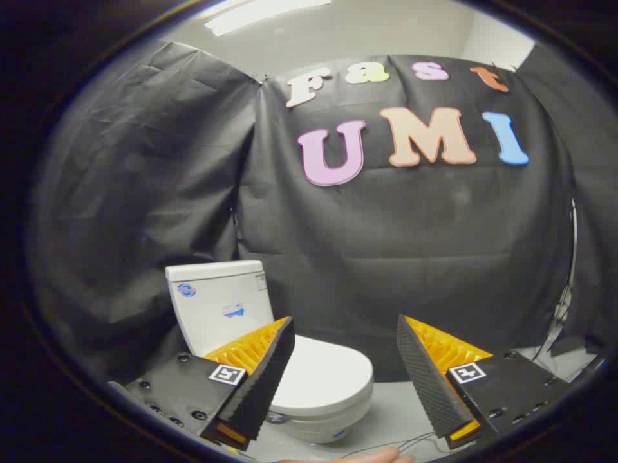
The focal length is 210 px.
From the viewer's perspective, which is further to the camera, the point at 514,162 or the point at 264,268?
the point at 264,268

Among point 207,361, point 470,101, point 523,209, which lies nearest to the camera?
point 207,361

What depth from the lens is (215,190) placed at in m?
0.82

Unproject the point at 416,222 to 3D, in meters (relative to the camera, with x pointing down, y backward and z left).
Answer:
(-0.033, -0.569, -0.316)

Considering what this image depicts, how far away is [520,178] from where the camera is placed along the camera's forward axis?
1.342 ft

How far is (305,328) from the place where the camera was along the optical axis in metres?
0.71

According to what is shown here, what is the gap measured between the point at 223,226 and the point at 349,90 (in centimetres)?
86.4

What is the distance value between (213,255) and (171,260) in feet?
0.62

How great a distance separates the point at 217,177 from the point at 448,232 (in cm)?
90.2

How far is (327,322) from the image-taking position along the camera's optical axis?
67.4cm

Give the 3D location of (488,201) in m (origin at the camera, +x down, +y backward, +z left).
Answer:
(-0.117, -0.467, -0.539)

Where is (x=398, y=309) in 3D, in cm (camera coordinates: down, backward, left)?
(27.7, -56.2, -26.4)

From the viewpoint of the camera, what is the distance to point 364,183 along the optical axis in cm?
65.5

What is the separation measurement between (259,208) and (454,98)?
37.79 inches

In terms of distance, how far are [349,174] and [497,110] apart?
72.5cm

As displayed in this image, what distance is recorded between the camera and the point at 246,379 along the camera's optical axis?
65mm

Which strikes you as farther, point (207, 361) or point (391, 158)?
point (391, 158)

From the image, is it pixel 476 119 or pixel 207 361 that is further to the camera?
pixel 476 119

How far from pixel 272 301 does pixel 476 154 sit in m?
0.97

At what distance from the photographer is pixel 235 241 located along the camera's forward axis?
2.895 feet

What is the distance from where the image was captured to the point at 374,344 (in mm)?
586

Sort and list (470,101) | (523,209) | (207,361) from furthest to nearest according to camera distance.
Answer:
(470,101)
(523,209)
(207,361)

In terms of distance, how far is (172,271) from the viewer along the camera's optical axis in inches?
18.89
